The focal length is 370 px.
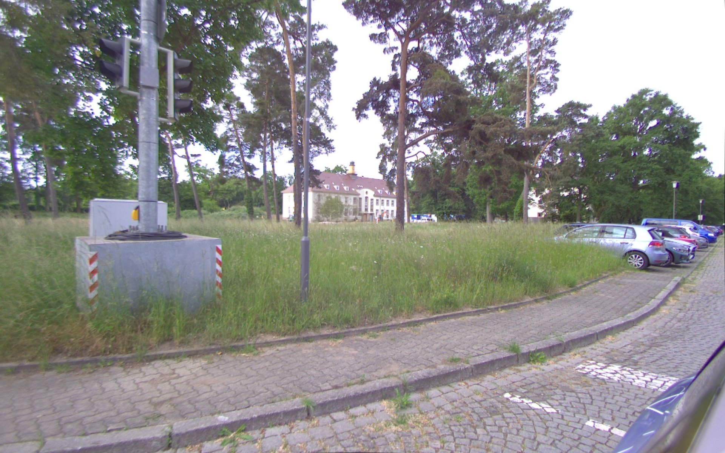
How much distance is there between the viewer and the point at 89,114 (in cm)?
726

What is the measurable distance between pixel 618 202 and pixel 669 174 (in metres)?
8.81

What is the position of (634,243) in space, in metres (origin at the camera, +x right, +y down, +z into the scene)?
(8.73, 0.64, 11.83)

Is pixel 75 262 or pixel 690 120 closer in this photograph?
pixel 75 262

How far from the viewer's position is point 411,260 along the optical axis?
6841 mm

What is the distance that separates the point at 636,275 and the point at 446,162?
11.8 metres

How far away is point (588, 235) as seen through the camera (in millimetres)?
11577

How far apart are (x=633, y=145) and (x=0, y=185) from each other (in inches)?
4563

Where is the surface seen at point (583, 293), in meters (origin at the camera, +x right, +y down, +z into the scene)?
(4.49, 1.36, 7.46)

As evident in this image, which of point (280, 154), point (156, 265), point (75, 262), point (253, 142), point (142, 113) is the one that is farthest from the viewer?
point (280, 154)

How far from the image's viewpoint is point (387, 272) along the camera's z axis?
6.54 m

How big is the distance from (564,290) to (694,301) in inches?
107

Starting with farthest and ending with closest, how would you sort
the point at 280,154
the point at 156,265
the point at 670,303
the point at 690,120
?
the point at 690,120 → the point at 280,154 → the point at 670,303 → the point at 156,265

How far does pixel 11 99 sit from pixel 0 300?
4.60 metres

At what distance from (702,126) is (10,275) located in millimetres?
93382

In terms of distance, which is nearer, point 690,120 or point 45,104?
point 45,104

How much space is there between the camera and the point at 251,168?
56269 millimetres

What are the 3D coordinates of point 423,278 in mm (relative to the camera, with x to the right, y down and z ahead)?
(1108, 906, 6324)

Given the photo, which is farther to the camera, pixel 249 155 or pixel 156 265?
pixel 249 155

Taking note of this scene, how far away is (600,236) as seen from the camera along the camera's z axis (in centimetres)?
1152

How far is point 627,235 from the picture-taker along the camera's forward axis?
12.4 metres

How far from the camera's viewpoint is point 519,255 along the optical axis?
23.6ft

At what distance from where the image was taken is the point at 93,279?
3882 mm
